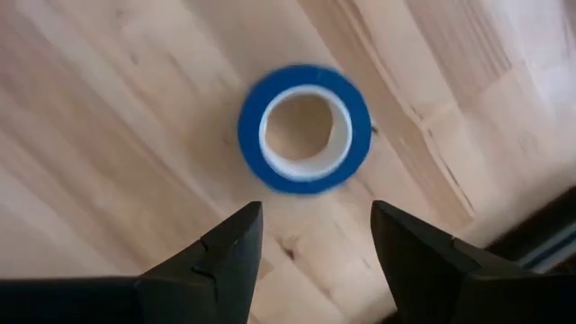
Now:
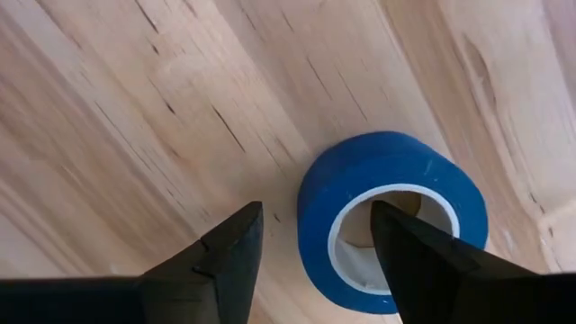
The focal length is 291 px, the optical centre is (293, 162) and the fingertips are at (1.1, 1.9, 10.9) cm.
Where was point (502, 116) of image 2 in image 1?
[377, 45]
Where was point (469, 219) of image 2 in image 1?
[355, 114]
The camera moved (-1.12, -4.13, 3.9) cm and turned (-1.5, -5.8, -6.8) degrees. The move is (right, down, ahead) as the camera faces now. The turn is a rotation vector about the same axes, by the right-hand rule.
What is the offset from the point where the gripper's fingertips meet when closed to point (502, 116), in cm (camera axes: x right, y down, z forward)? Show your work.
In image 1: (377, 45)
Lens distortion: small
Corrected for the turn = (377, 45) rotated by (1.5, 5.8, 6.8) degrees = (426, 45)
Shift in x = 426 - 502 = -76 px
Pixels from centre = 426 - 293 = 133 px
Depth = (focal length * move right - pixels from centre * move ahead) / shift = (291 * (-1.12) - 133 * 3.9) / (-76) = (-325.92 - 518.7) / (-76) = -844.62 / (-76) = 11.1 cm
Right of the camera = (x - centre x) * depth / focal length = (502 - 293) * 11.1 / 291 = 8.0 cm
Down from the camera = (y - centre y) * depth / focal length = (116 - 162) * 11.1 / 291 = -1.8 cm
Offset = (right, down, depth) - fingertips = (8.0, -1.8, 11.1) - (1.1, 1.9, 10.9) = (6.9, -3.7, 0.2) cm
Is that point where the fingertips would close? no
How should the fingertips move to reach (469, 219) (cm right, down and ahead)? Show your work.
In image 1: (355, 114)
Lens distortion: small
Corrected for the turn = (355, 114) rotated by (1.5, 5.8, 6.8) degrees = (393, 114)
Shift in y = 114 - 219 = -105 px
Pixels from centre = 114 - 162 = -48 px
Depth = (focal length * move down - pixels from centre * move ahead) / shift = (291 * (-4.13) - (-48) * 3.9) / (-105) = (-1201.83 - (-187.2)) / (-105) = -1014.63 / (-105) = 9.7 cm
Right of the camera = (x - centre x) * depth / focal length = (469 - 293) * 9.7 / 291 = 5.9 cm
Down from the camera = (y - centre y) * depth / focal length = (219 - 162) * 9.7 / 291 = 1.9 cm
Offset = (right, down, depth) - fingertips = (5.9, 1.9, 9.7) - (1.1, 1.9, 10.9) = (4.8, 0.0, -1.2) cm
Is that point where the fingertips would close? maybe
